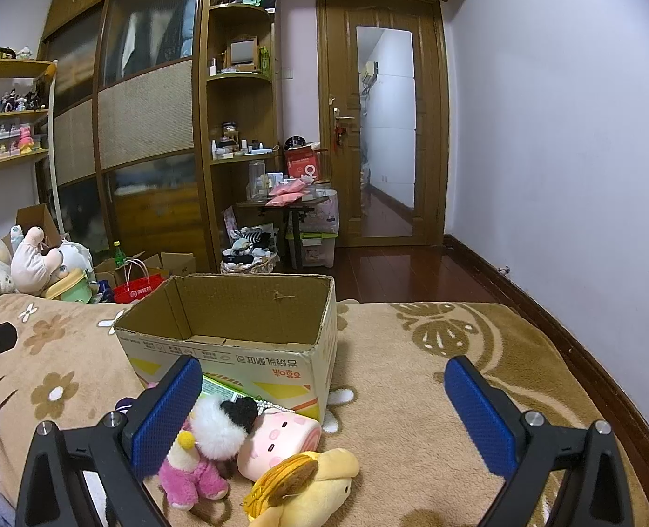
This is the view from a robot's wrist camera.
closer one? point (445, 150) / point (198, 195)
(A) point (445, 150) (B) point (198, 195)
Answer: (B)
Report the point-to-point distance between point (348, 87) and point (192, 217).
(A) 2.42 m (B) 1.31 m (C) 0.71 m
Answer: (B)
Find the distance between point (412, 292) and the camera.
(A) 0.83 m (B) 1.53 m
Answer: (B)
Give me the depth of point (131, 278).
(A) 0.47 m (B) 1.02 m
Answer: (B)
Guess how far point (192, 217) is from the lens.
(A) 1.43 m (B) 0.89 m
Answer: (A)
